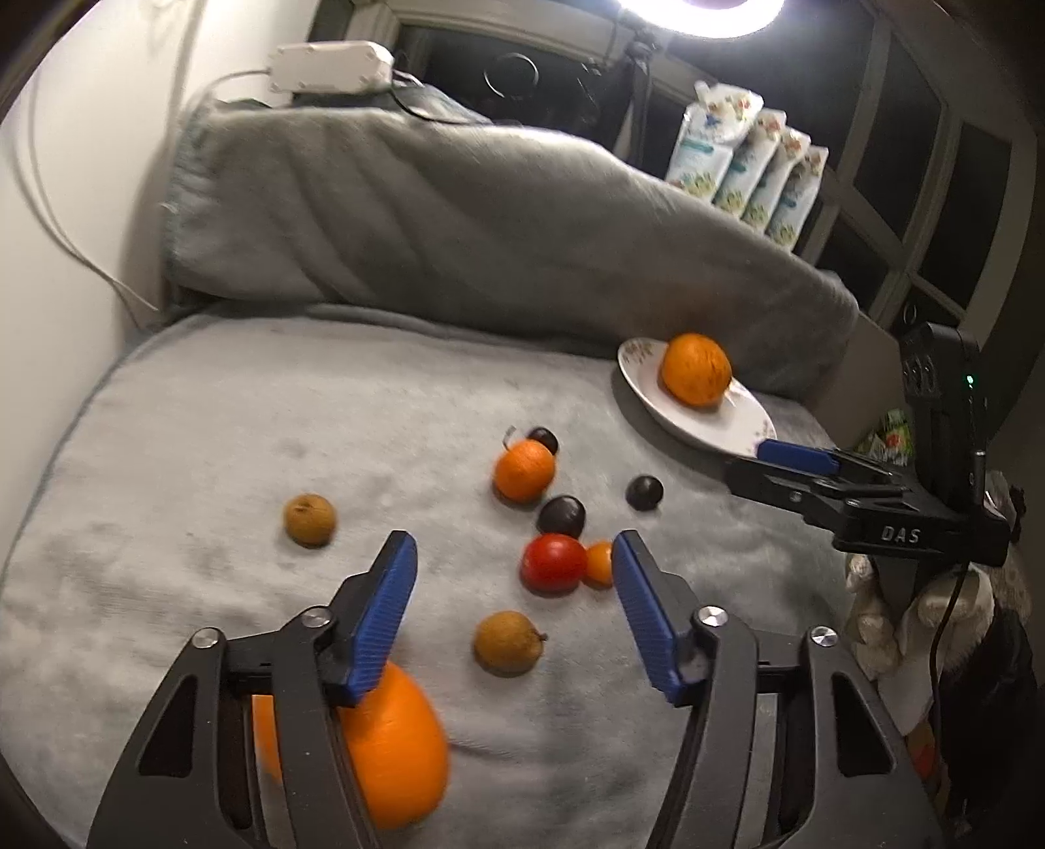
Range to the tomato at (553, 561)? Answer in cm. 18.5 cm
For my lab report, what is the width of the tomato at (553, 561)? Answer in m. 0.032 m
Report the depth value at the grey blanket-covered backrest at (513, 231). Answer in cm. 30.1 cm
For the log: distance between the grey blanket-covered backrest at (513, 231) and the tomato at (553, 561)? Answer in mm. 256 mm
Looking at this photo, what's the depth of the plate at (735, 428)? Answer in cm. 36.6 cm
